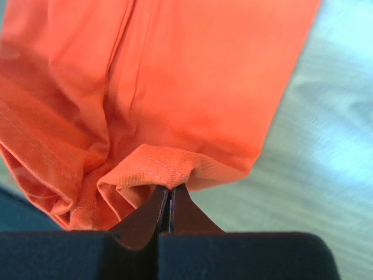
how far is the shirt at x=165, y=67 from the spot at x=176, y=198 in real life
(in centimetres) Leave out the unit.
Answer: 11.2
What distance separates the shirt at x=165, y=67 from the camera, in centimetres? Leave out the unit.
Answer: 19.5
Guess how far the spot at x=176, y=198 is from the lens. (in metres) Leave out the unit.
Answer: 0.109
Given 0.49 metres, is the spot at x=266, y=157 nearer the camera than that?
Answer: Yep.
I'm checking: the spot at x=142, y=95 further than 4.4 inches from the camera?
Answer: Yep.
